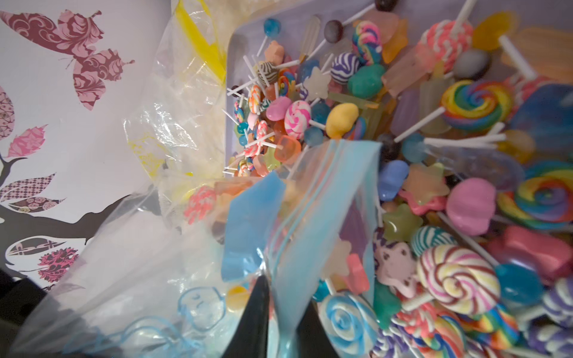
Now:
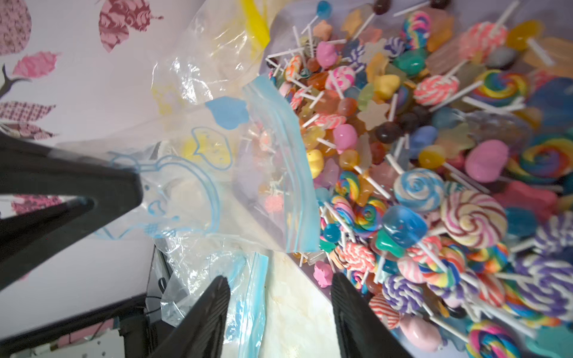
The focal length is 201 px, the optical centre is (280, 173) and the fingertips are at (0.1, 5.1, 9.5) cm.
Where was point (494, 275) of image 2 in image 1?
[504, 351]
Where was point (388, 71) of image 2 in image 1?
[343, 97]
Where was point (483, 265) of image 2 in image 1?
[488, 337]
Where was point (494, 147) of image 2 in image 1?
[476, 191]
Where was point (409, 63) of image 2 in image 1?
[364, 84]
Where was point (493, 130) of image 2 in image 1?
[472, 166]
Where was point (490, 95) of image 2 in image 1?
[464, 115]
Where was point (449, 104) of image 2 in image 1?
[418, 131]
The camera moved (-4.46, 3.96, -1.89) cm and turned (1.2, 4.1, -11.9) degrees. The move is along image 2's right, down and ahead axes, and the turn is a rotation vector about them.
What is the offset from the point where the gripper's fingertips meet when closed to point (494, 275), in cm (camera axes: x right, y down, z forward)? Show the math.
Match in image 1: (504, 351)
Lens distortion: small
Corrected for the turn = (504, 351) rotated by (-1.2, -4.1, 11.9) degrees = (440, 386)
Disparity in y = 386 - 275 = 111 px
Pixels from centre = 386 - 173 = 213 px
Depth = (focal length * move down - pixels from centre * move ahead) / disparity = (201 * 3.96 - 213 * (-1.89)) / 111 = (795.96 - (-402.57)) / 111 = 1198.53 / 111 = 10.8 cm
Right of the camera ~ 11.5 cm
Down from the camera ~ 5.2 cm
Offset = (right, down, depth) - fingertips = (11.5, 5.2, 10.8) - (0.1, 5.1, 9.5) = (11.4, 0.1, 1.3) cm
Between the fingers? no
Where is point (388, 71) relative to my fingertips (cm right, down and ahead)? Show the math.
Match in image 1: (343, 97)
Lens distortion: small
Corrected for the turn = (343, 97) rotated by (-1.2, -4.1, 11.9) degrees = (341, 116)
Disparity in x = 341 - 388 = -47 px
Pixels from centre = 341 - 280 = 61 px
Depth = (focal length * move right - pixels from centre * move ahead) / disparity = (201 * (-4.46) - 61 * (-1.89)) / (-47) = (-896.46 - (-115.29)) / (-47) = -781.17 / (-47) = 16.6 cm
Right of the camera ~ 9.0 cm
Down from the camera ~ -7.9 cm
Offset = (right, down, depth) - fingertips = (9.0, -7.9, 16.6) - (0.1, 5.1, 9.5) = (8.9, -13.0, 7.1) cm
Between the fingers? no
